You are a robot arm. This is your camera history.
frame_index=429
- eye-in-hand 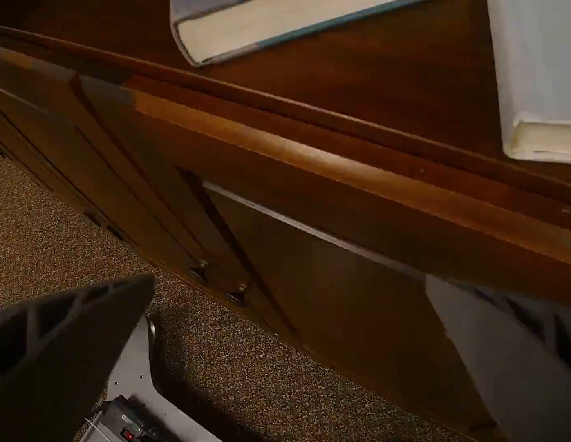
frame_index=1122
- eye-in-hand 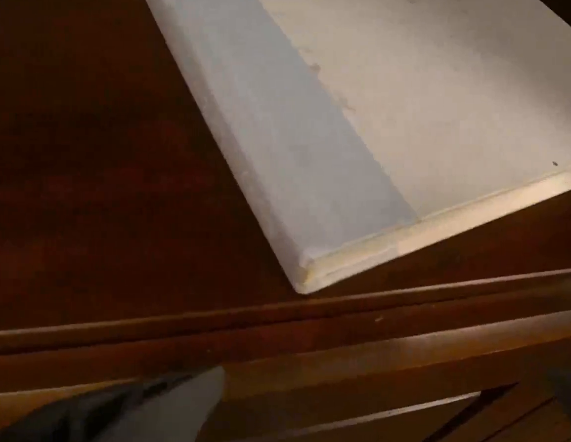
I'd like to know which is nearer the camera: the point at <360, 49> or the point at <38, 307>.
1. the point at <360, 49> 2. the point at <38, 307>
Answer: 2
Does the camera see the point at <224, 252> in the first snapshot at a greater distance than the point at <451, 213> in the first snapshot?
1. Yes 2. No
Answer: 1
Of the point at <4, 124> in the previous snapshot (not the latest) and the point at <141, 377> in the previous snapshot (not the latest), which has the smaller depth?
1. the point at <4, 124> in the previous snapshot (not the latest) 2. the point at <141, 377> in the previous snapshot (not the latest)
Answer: 1
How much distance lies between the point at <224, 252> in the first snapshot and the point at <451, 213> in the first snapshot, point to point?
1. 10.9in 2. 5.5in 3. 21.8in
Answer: 1
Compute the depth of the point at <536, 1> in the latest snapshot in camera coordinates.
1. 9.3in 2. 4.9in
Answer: 1
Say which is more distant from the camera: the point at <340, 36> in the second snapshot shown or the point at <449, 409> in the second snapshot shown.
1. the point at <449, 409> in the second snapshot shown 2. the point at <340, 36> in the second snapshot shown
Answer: 1
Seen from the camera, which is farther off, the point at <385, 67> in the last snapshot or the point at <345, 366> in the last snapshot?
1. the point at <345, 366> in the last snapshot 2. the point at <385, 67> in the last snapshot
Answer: 2
